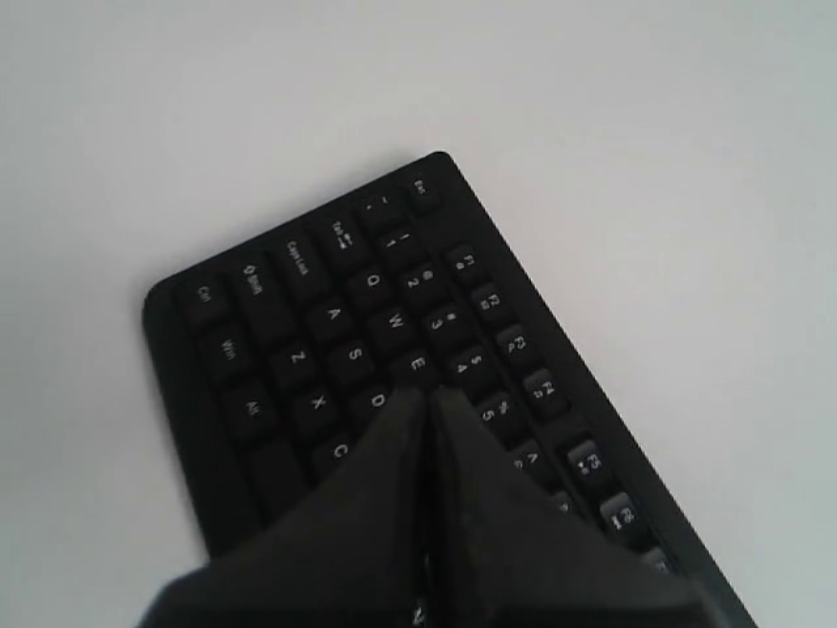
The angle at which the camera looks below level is 70°.
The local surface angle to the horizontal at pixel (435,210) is 5°.
